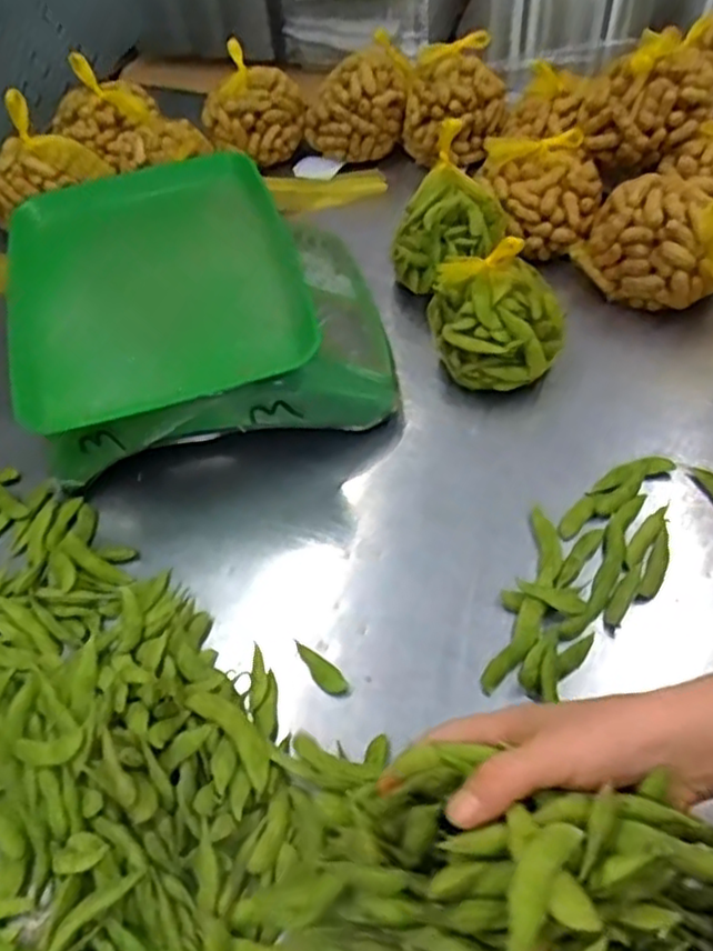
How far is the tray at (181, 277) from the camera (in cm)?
60.4
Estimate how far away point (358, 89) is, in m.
0.803
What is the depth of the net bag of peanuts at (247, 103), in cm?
84.5
